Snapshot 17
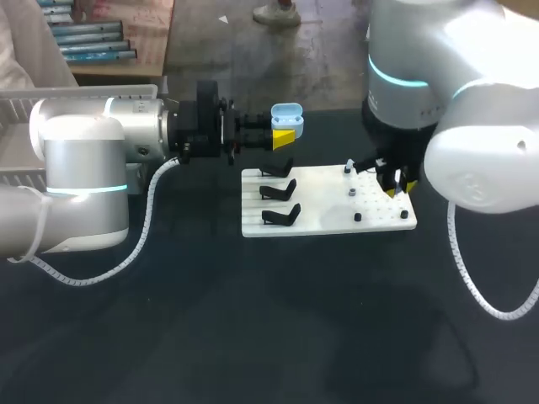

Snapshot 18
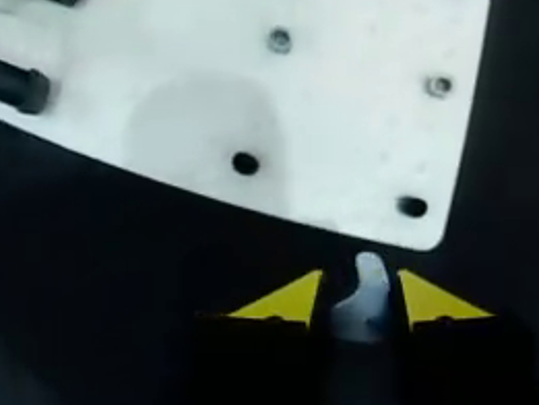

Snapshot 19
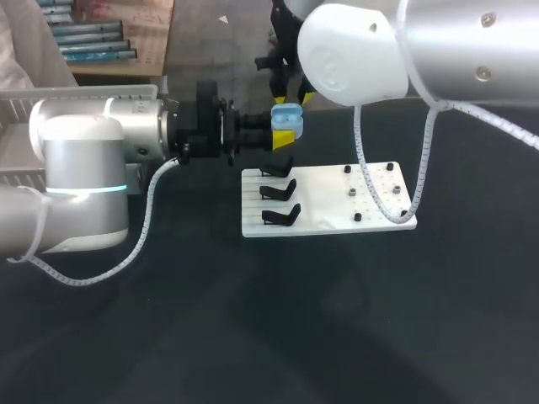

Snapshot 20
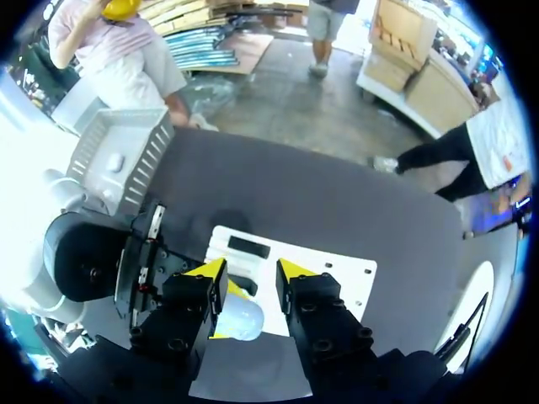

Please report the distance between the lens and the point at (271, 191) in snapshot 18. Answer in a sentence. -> The camera is 0.207 m from the point at (271, 191) in snapshot 18.
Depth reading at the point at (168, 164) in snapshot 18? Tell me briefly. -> That's 0.210 m.
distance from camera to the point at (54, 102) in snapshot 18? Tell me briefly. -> 0.210 m, roughly.
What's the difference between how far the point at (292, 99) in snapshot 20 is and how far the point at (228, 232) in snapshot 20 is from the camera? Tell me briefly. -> Around 0.963 m, I think.
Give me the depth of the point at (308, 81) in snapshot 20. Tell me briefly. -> Roughly 1.316 m from the viewpoint.
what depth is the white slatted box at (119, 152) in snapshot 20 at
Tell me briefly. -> It's roughly 0.362 m from the lens.
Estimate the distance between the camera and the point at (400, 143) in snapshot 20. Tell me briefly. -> I'd estimate 1.061 m.
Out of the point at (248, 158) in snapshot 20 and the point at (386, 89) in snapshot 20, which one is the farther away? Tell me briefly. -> The point at (386, 89) in snapshot 20, by depth.
